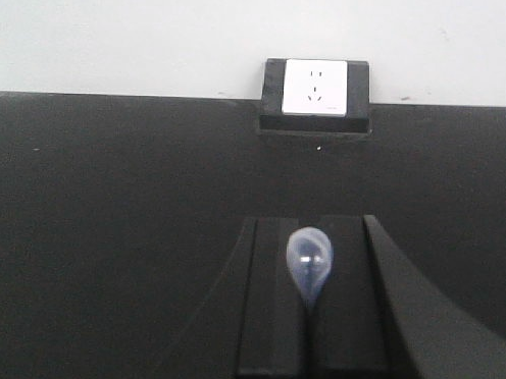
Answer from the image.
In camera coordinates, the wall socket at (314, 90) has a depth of 26.9 in.
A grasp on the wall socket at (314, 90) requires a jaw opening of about 3.4 in.
